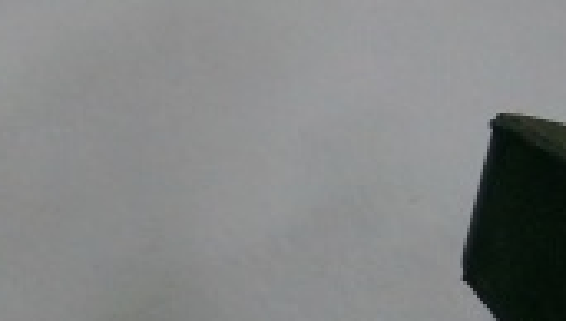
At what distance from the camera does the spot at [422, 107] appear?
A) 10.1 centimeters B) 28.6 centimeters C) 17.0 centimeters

C

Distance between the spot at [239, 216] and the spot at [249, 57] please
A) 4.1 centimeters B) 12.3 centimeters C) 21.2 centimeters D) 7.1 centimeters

A

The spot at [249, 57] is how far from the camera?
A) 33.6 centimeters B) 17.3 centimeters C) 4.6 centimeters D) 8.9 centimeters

B

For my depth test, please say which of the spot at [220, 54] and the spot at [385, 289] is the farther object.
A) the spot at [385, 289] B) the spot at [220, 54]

B

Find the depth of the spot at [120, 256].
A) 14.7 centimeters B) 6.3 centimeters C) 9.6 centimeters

A

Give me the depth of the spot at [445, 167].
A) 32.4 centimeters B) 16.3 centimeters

B

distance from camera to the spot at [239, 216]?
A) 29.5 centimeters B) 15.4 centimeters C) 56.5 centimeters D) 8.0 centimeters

B

